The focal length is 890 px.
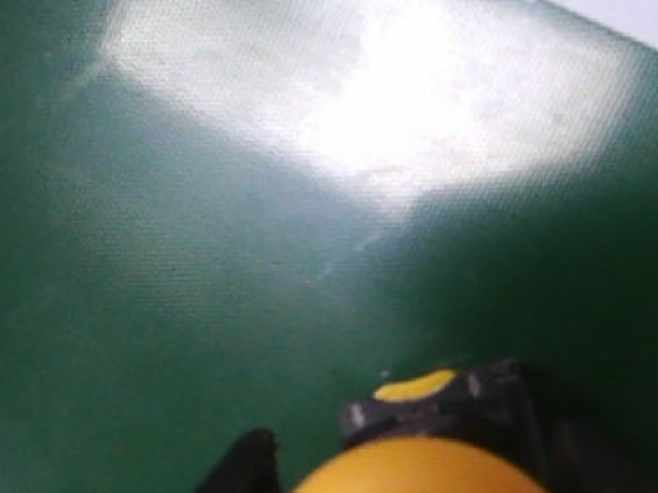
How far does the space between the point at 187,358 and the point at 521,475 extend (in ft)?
0.30

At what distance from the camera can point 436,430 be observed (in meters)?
0.11

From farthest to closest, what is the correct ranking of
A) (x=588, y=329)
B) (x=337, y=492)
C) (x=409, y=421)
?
(x=588, y=329) → (x=409, y=421) → (x=337, y=492)

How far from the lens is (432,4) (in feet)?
0.54

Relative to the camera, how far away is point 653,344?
0.16 metres

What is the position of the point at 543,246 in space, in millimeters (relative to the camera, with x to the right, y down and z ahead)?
(39, 0, 161)

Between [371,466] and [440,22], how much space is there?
0.10 m

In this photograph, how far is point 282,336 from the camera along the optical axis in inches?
6.70

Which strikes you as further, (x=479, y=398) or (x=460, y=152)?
(x=460, y=152)

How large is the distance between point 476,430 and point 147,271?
0.274 feet

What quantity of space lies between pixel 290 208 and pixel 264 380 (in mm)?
33

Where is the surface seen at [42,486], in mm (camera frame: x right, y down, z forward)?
(-55, 47, 179)

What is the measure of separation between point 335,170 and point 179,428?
5.8 centimetres

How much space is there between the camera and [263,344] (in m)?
0.17

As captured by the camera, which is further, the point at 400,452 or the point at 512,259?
the point at 512,259

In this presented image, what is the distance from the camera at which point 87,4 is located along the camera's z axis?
0.18 m

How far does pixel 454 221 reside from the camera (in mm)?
164

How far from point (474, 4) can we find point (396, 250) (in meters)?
0.05

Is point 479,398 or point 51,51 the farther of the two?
point 51,51

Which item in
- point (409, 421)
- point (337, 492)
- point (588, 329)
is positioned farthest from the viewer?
point (588, 329)

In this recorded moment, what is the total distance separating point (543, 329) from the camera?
6.34 inches

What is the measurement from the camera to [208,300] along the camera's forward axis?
0.17 m

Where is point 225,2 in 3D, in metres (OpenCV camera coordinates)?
(-0.019, -0.046, 0.171)
